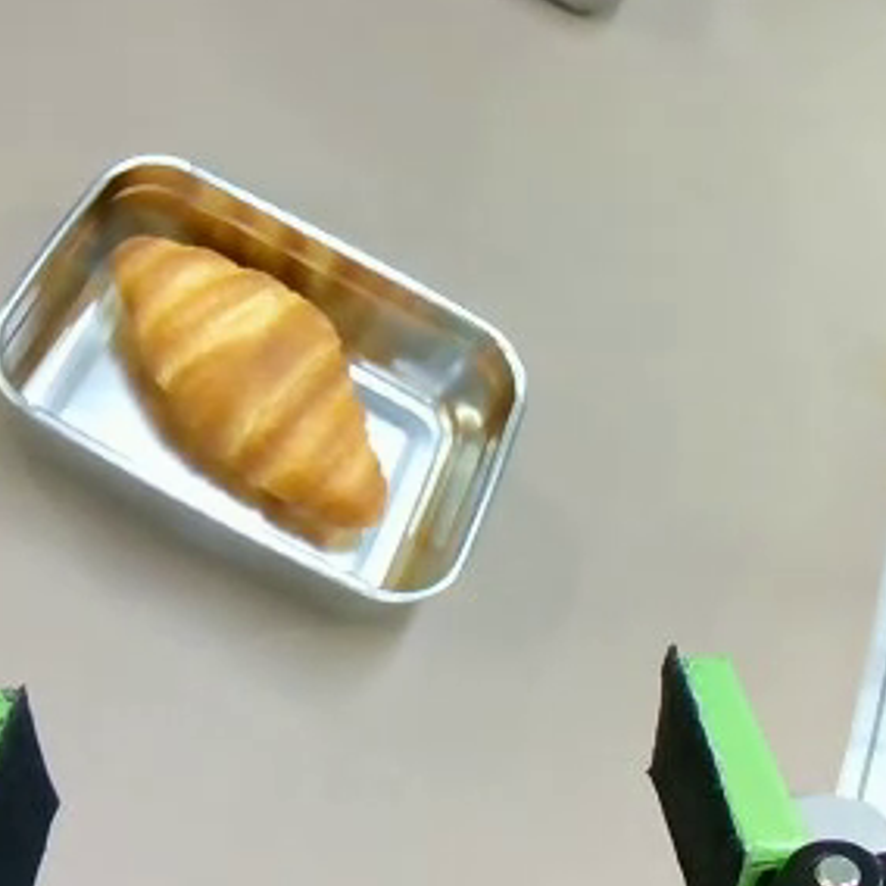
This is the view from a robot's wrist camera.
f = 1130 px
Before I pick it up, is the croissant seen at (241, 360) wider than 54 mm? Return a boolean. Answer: true
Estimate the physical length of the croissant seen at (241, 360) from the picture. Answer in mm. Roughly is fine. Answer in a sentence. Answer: Tip to tip, the croissant seen at (241, 360) measures about 108 mm.
